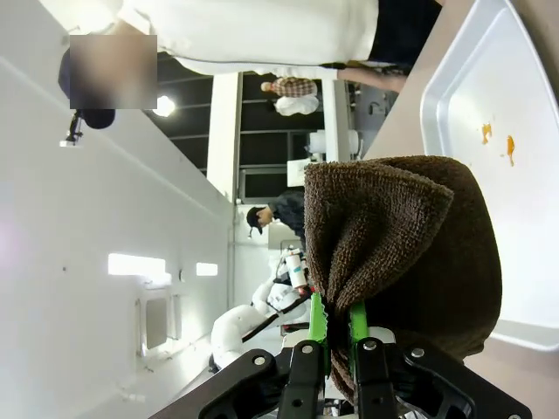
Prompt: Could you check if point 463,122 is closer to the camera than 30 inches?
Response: Yes.

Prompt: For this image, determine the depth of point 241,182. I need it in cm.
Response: That's 665.7 centimeters.

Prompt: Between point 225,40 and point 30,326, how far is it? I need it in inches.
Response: Roughly 73.2 inches in a straight line.

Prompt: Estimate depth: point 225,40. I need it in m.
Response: It's roughly 0.633 meters from the lens.

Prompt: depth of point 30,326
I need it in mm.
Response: About 1410 millimeters.

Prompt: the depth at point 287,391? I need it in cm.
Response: Estimated at 8.5 centimeters.

